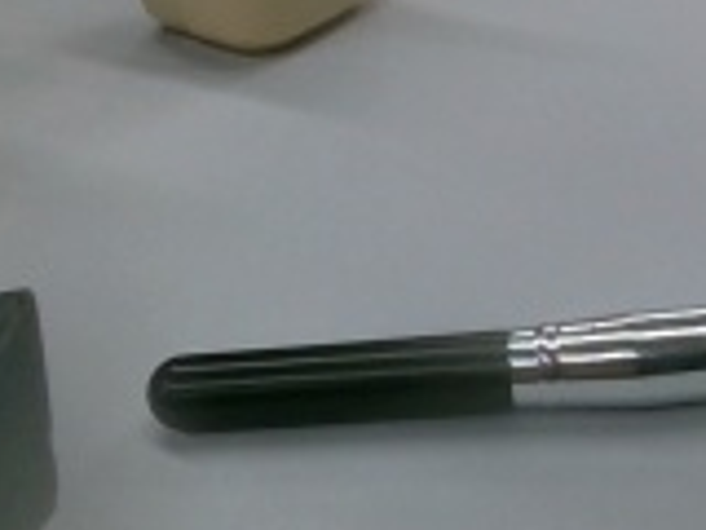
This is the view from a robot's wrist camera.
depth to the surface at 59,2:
44.4 cm
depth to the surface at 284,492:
19.8 cm
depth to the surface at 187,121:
33.5 cm
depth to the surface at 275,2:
35.3 cm
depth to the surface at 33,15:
43.4 cm
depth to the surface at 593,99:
31.0 cm
